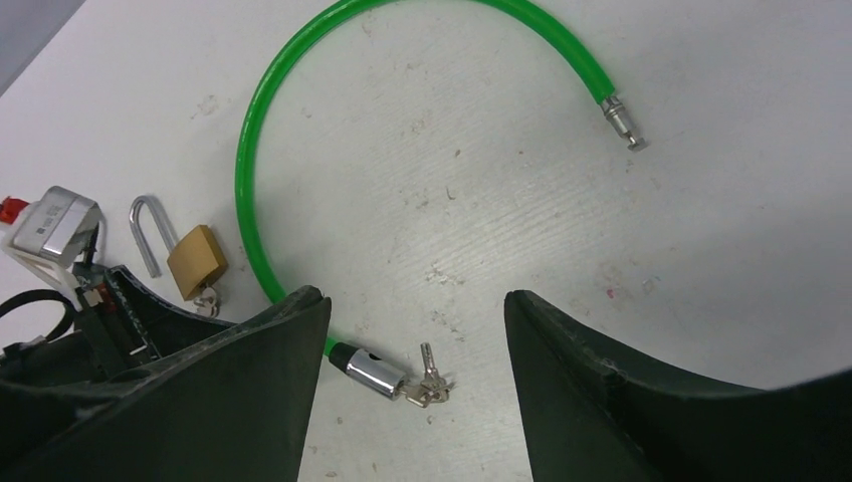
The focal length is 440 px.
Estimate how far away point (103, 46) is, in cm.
46.4
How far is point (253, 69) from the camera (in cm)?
37.2
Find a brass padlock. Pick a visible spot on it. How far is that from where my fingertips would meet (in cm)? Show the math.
Where the fingertips would meet: at (414, 293), depth ≈ 14.9 cm
Brass padlock: at (196, 260), depth ≈ 38.2 cm
Forward = object depth - fingertip depth = 38.2 - 14.9 = 23.3 cm
Right of the fingertips ≈ -19.7 cm
Down from the fingertips ≈ 0.0 cm
Distance = √(forward² + right² + down²) = √(23.3² + (-19.7)² + 0.0²) = 30.5 cm
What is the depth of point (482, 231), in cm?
28.6
